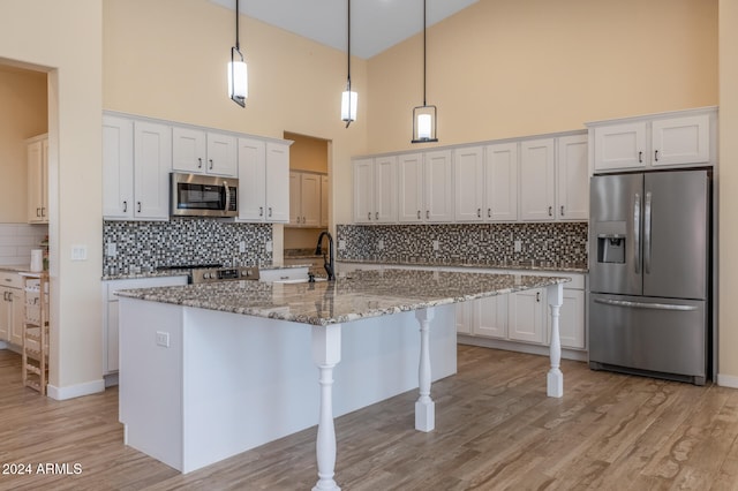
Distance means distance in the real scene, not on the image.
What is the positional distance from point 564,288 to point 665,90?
214cm

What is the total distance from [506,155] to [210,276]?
334cm

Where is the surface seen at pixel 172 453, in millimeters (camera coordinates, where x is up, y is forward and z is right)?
(-1081, 2910, -1021)

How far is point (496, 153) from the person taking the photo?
242 inches

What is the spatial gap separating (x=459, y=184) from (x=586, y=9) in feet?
7.30

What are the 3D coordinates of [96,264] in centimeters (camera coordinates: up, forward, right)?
(-15, 440, -214)

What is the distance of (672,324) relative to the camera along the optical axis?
4.66 meters

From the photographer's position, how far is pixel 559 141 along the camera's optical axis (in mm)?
5672

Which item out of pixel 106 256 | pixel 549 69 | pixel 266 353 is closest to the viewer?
pixel 266 353

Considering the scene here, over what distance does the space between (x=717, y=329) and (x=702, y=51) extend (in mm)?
2540

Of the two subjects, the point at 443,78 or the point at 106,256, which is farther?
the point at 443,78

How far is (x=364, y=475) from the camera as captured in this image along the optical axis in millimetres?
2842

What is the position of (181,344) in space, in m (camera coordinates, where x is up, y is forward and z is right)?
(-0.49, 2.81, -0.94)

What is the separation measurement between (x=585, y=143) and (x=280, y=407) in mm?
3949

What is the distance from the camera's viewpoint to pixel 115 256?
16.6 feet

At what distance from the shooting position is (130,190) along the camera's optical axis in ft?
15.7

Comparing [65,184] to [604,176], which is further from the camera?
[604,176]

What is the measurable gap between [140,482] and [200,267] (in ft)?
9.60

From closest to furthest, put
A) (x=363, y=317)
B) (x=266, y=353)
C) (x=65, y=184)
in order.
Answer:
1. (x=363, y=317)
2. (x=266, y=353)
3. (x=65, y=184)

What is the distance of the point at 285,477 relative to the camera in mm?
2799

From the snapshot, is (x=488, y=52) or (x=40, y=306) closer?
(x=40, y=306)

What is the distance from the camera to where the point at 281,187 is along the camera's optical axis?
6.19m

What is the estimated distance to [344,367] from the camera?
12.4 feet
